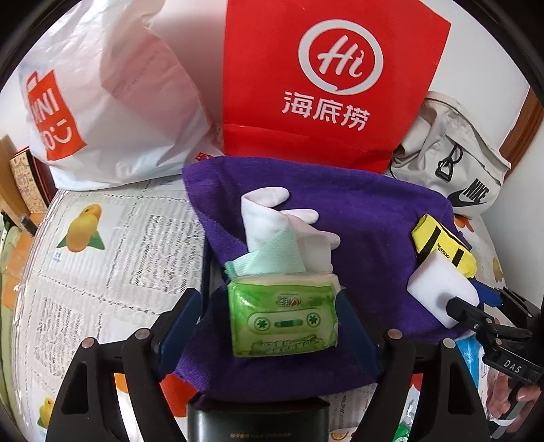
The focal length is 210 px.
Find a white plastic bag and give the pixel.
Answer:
(102, 102)

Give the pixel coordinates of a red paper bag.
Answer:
(333, 78)

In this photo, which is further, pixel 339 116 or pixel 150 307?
pixel 339 116

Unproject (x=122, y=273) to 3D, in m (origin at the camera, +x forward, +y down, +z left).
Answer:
(0.159, 0.035, 0.137)

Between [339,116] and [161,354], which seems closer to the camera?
[161,354]

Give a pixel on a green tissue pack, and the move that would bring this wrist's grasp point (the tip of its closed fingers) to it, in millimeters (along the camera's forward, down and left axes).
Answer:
(282, 316), offset (-12, 13, -9)

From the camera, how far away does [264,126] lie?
8.43 inches

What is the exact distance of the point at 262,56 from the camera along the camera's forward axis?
143 mm

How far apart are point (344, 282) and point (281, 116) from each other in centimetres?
18.4

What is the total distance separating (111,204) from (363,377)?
0.990ft

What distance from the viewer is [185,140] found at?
0.200 m

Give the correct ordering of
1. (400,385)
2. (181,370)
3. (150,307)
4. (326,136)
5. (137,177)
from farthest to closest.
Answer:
1. (326,136)
2. (137,177)
3. (150,307)
4. (181,370)
5. (400,385)

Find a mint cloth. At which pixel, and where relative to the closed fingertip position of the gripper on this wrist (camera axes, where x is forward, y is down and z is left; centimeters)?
(272,252), offset (1.0, -2.4, -0.3)

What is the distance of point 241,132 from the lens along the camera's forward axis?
0.730ft

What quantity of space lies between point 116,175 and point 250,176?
0.485 ft

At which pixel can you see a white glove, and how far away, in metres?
(272, 211), 0.145 metres

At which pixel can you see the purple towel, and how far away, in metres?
(374, 218), 0.233 metres

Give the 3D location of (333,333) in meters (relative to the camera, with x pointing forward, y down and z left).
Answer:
(0.124, 0.064, -0.043)

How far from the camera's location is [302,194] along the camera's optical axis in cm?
22.6

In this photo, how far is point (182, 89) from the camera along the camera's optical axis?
159mm

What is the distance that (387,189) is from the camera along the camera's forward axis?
0.238 m

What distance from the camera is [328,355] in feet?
0.440

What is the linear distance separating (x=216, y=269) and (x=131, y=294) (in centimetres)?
8.6
